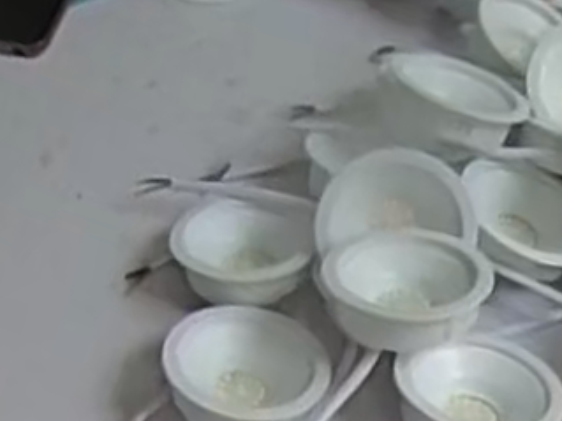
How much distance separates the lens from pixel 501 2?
2.260 feet

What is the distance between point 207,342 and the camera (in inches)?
21.98

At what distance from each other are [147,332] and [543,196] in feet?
0.673

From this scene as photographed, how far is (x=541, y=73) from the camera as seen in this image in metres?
0.629

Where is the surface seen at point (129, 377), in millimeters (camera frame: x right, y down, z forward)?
(-70, 76, 576)

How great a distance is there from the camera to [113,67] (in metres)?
0.730

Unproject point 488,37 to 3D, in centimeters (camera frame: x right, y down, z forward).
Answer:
(11.5, -9.6, 68.0)

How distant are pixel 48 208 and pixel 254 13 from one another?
0.185 m

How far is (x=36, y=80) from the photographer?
0.729m

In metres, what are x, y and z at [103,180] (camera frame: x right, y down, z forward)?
(-0.096, -0.017, 0.669)

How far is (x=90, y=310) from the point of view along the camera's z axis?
604 millimetres

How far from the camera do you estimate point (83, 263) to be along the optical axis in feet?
2.049

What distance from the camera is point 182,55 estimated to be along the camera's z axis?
733mm

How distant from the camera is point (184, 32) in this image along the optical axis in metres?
0.743

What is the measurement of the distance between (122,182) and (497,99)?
0.204 meters
